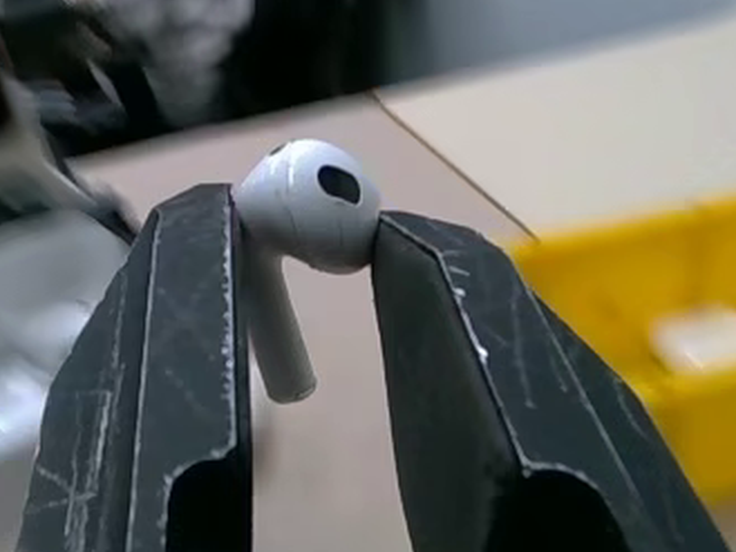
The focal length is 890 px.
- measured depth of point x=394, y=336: 3.6 inches.
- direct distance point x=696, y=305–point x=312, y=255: 15.4 inches.
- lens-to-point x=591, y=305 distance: 17.1 inches.
